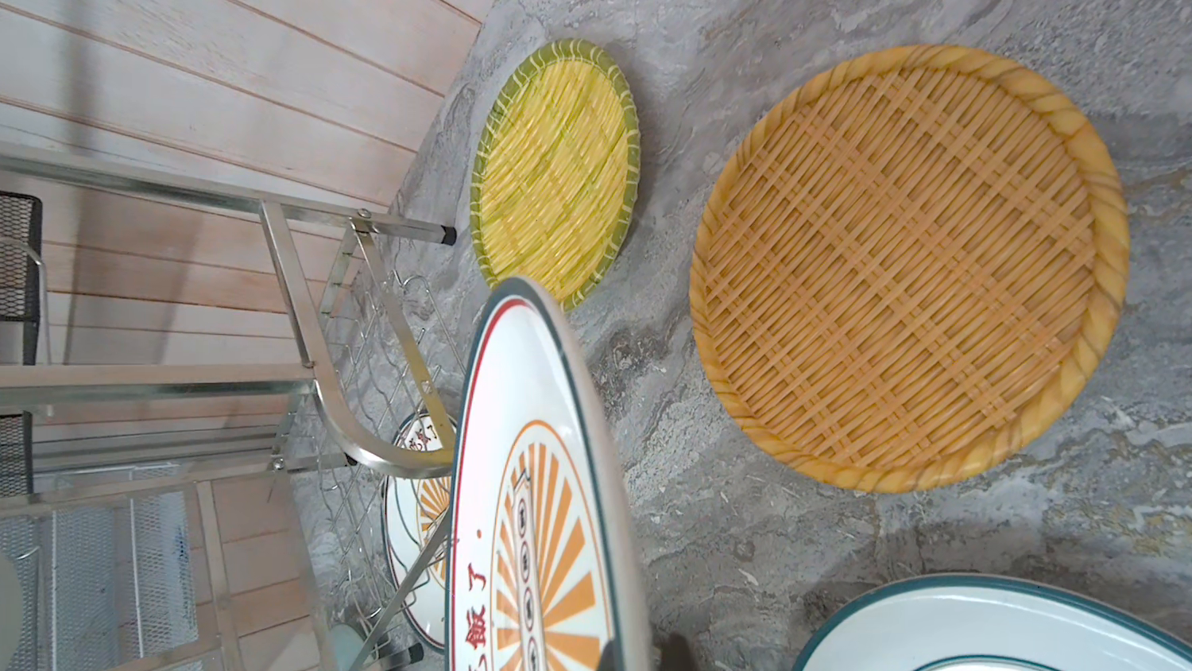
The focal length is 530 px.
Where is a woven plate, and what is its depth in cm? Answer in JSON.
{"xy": [909, 274], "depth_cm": 24.1}
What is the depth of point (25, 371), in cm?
23.4
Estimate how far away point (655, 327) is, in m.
0.35
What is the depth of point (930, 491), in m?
0.24
